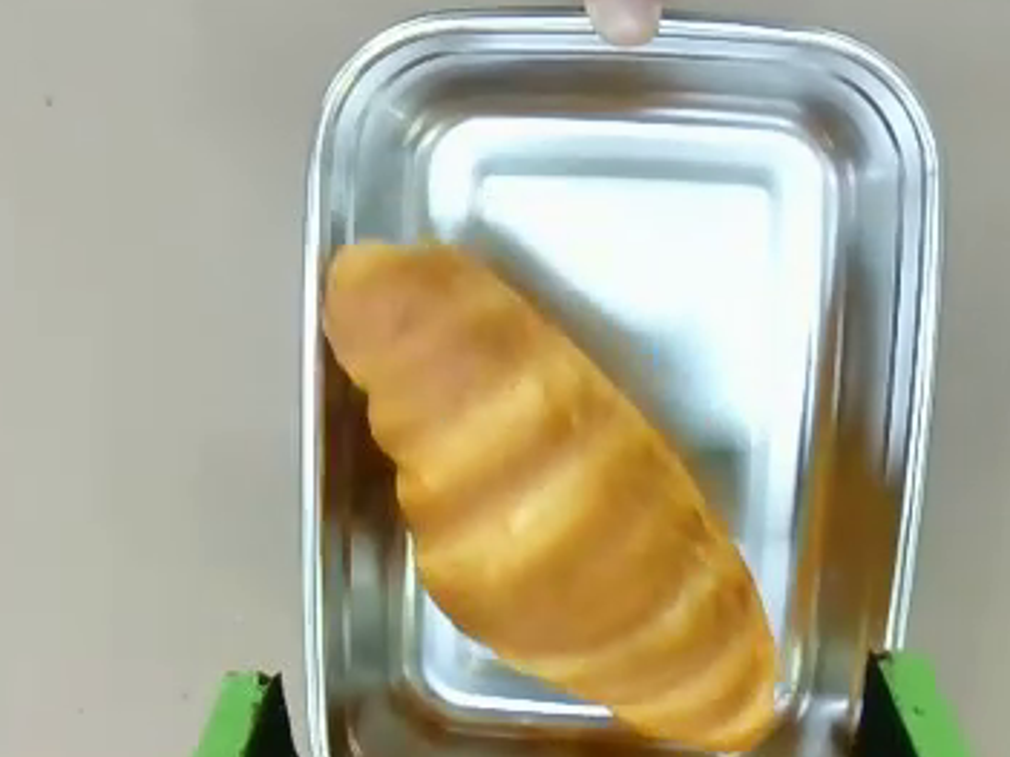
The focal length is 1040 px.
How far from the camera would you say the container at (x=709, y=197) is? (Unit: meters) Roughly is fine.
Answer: Around 0.24 m
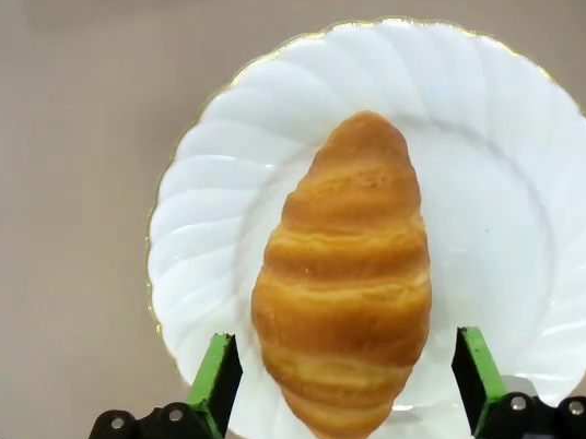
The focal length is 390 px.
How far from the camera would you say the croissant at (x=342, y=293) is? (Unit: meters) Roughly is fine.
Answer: Around 0.13 m
